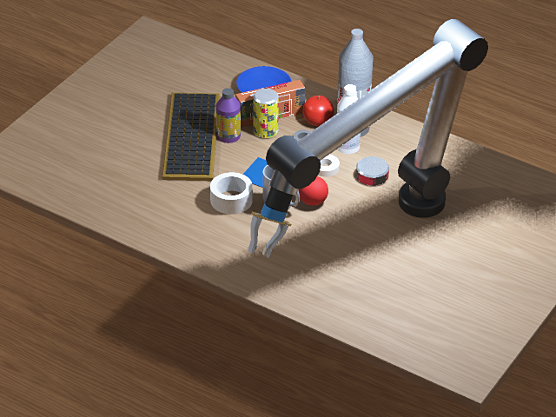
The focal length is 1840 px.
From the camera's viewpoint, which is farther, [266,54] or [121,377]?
[266,54]

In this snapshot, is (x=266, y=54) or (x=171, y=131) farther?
(x=266, y=54)

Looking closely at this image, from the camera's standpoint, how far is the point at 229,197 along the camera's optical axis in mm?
4615

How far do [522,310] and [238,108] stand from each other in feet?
3.11

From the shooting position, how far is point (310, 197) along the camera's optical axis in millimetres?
4624

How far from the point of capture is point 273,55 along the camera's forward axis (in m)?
6.20

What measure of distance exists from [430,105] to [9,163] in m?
1.12

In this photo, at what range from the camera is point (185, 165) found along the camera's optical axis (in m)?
4.76

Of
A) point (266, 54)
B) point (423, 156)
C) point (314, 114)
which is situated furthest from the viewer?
point (266, 54)

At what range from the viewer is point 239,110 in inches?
189.42

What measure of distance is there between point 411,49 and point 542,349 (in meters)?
1.45

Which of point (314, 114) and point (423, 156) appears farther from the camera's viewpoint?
point (314, 114)

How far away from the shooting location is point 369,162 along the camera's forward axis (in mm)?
4746

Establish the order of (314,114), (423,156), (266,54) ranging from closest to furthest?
(423,156)
(314,114)
(266,54)

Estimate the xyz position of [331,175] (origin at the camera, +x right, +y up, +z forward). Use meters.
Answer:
(0.138, 0.086, 4.755)

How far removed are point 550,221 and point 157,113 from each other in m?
1.10

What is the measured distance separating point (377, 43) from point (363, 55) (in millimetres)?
1546

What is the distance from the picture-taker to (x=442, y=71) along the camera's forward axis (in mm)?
4386

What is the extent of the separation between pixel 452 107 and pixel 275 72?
74.0cm

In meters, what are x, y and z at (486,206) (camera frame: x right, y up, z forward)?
(0.528, 0.006, 4.671)

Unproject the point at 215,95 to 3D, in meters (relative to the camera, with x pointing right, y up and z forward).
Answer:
(-0.168, 0.305, 4.989)

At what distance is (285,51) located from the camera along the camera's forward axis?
621.4 cm

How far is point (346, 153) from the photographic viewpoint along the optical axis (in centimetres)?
482.5
